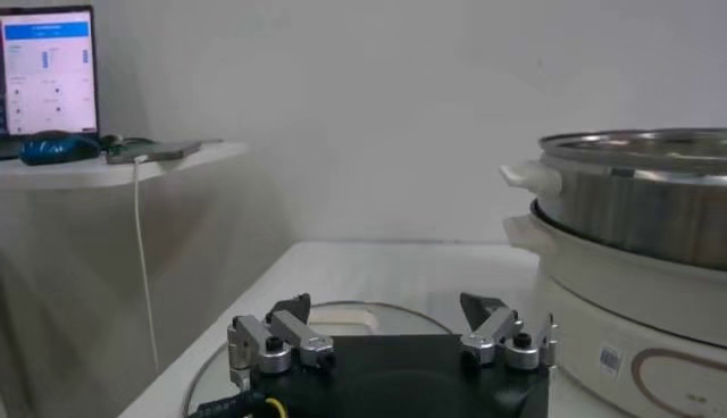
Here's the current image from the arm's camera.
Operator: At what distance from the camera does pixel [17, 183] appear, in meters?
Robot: 0.373 m
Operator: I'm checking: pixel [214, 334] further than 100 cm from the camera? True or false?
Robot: false
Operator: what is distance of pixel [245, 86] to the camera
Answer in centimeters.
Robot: 71.6 cm
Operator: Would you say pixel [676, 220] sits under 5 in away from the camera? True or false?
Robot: false
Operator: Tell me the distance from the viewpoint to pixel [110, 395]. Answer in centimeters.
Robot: 100.2 cm
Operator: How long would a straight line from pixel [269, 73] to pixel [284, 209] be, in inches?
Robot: 10.5 in
